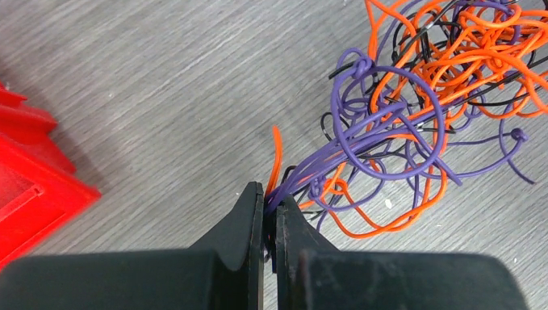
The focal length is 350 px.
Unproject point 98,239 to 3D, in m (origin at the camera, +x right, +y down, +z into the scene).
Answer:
(-0.105, 0.050, 0.208)

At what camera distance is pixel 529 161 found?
23.2 cm

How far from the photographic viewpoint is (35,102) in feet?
0.68

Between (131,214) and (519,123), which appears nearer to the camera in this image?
(131,214)

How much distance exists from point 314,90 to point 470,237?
0.14 meters

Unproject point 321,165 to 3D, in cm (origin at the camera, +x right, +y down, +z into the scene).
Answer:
(1.8, 0.4, 12.9)

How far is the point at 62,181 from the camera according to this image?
0.16 m

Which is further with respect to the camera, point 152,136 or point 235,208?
point 152,136

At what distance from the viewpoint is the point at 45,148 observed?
0.603ft

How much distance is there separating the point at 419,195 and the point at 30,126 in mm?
226

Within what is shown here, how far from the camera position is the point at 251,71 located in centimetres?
21.7

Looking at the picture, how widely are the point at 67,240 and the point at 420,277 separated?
0.22 metres

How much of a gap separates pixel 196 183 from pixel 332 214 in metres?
0.09

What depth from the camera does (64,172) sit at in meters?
0.17

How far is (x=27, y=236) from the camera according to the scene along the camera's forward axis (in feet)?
0.57

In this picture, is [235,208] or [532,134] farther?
[532,134]

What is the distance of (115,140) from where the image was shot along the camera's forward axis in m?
0.21

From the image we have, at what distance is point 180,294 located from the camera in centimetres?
3.5

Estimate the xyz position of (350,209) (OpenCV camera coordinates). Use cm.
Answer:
(4.9, 3.5, 22.1)

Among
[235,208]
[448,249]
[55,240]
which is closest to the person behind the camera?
[235,208]

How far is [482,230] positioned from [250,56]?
0.19m

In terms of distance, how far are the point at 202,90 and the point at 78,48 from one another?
3.05 inches

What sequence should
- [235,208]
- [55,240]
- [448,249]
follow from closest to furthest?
1. [235,208]
2. [55,240]
3. [448,249]
